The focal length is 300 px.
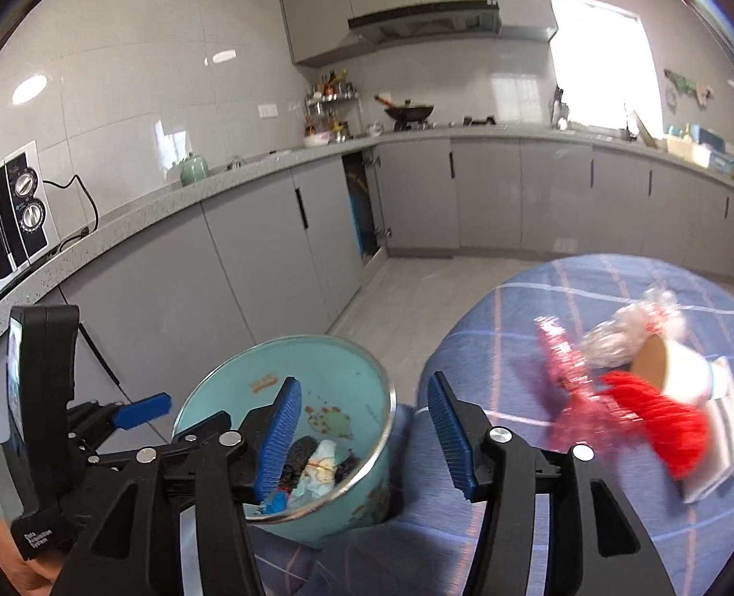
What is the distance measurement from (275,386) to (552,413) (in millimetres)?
311

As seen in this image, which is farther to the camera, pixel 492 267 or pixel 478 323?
pixel 492 267

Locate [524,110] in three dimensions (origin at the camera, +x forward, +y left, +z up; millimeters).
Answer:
(1530, -1089, 1301)

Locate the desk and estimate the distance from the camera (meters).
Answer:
(530, 313), 0.270 meters

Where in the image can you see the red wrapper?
(654, 424)

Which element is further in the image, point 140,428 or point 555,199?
point 555,199

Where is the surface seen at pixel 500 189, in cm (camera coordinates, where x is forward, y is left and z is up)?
(143.9, -73.5, 59.7)

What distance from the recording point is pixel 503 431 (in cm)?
7.2

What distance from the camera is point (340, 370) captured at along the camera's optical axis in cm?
32.9

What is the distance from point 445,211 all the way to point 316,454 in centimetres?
154.3

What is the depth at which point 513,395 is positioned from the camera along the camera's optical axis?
0.631 ft

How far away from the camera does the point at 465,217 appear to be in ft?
5.264

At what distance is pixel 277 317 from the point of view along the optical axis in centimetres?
92.2

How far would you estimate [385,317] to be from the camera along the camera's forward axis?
4.509 feet

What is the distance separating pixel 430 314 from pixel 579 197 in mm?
1092

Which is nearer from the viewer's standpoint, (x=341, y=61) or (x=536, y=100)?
(x=536, y=100)

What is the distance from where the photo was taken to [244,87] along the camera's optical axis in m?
1.253

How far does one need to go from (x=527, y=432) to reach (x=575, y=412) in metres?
0.036

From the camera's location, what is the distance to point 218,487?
5.2 cm
